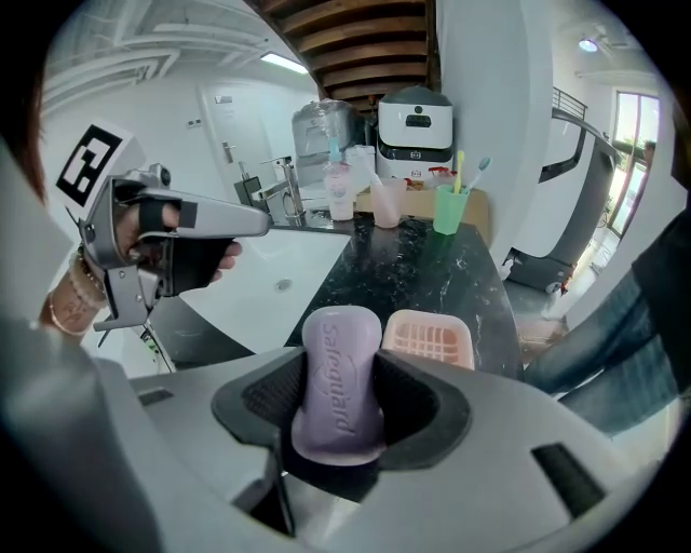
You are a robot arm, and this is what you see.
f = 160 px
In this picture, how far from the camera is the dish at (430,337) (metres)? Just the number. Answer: 0.151
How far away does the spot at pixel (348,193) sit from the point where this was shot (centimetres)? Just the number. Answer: 36.2
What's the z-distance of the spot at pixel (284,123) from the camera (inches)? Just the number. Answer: 96.9
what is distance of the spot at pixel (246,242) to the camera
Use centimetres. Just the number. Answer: 53.2
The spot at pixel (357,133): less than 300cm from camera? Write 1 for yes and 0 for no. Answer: 1
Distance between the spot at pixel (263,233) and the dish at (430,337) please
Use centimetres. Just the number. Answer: 19.3
